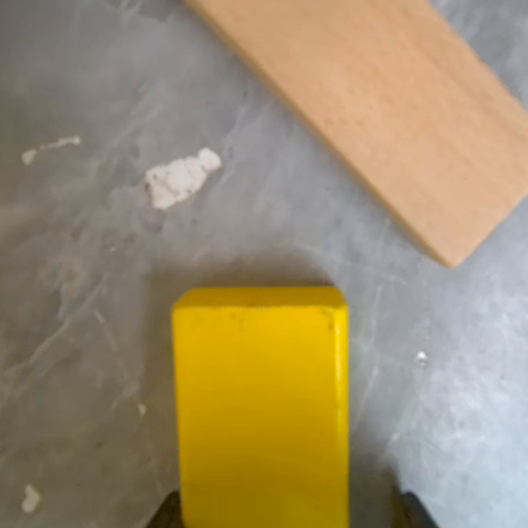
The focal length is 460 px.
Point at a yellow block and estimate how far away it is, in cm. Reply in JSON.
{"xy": [258, 341], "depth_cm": 7.6}
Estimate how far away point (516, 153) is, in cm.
7.3
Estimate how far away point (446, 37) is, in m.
0.07
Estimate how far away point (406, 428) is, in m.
0.09
